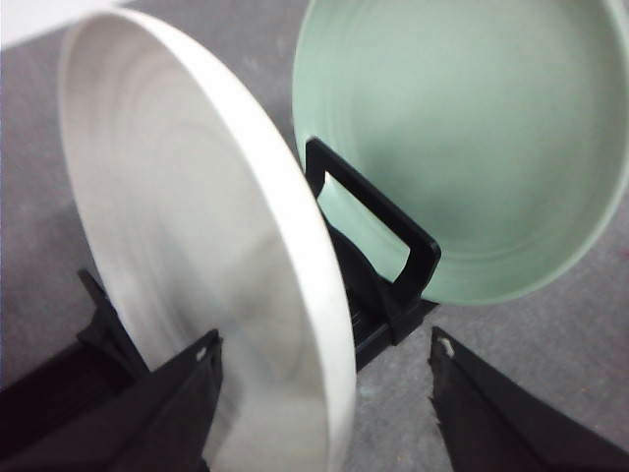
point column 75, row 377 depth:
268 mm
estimated depth of point column 104, row 93:
198 mm
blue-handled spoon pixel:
not visible
point column 155, row 420 ↔ the white plate located at column 196, row 246 distance:
135 mm
